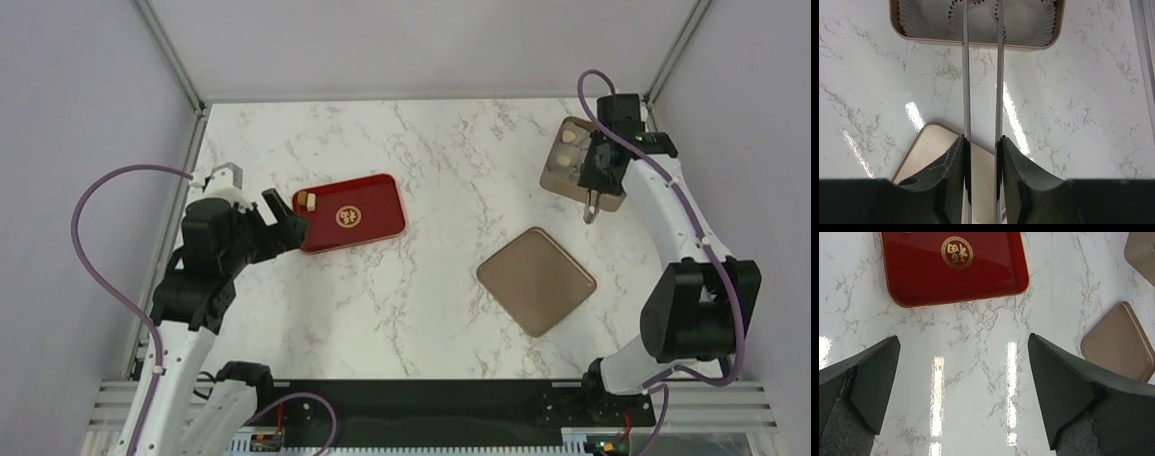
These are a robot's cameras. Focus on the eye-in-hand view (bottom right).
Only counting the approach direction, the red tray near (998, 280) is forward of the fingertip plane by 22.1 centimeters.
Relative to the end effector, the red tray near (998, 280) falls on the right.
